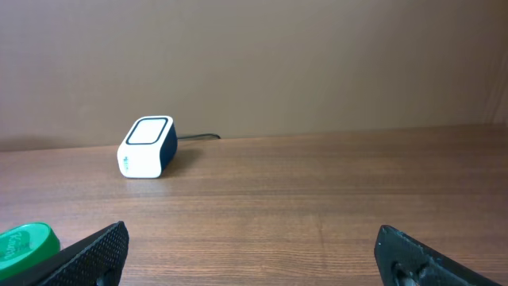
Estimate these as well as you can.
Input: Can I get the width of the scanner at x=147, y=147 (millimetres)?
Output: 110mm, roughly.
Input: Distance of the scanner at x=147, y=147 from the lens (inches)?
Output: Roughly 19.3in.
